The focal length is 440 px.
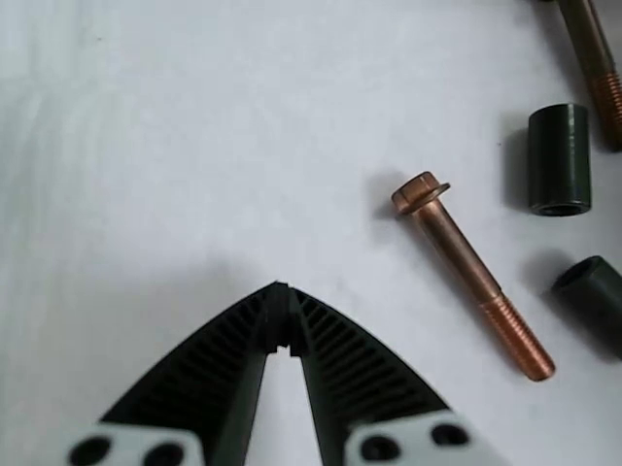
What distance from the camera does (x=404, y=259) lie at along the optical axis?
15.1 centimetres

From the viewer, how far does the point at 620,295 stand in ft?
0.429

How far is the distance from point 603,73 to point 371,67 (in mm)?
81

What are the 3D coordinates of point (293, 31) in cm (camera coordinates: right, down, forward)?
(-0.7, -7.9, 17.2)

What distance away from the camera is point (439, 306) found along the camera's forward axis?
14.7cm

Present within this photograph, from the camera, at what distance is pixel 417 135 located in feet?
0.527

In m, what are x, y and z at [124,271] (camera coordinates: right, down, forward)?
(-0.065, 0.014, 0.153)

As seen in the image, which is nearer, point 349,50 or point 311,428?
point 311,428

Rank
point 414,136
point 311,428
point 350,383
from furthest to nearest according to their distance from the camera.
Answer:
point 414,136, point 311,428, point 350,383

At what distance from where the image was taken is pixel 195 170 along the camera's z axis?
0.161 m

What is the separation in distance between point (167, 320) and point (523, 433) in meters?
0.120

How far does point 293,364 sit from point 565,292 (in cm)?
8.9

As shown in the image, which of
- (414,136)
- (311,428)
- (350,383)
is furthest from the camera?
(414,136)

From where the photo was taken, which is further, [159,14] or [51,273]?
[159,14]

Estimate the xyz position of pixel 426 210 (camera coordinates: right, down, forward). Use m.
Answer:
(0.037, -0.007, 0.142)

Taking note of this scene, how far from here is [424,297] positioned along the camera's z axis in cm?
14.8

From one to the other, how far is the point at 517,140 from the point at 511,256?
0.043m

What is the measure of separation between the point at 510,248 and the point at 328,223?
63 mm

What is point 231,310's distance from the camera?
0.116 m

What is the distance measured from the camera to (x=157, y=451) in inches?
2.81

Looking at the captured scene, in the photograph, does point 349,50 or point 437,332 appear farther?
point 349,50

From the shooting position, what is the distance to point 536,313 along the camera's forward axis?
0.145 metres

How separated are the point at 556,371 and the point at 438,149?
83 millimetres
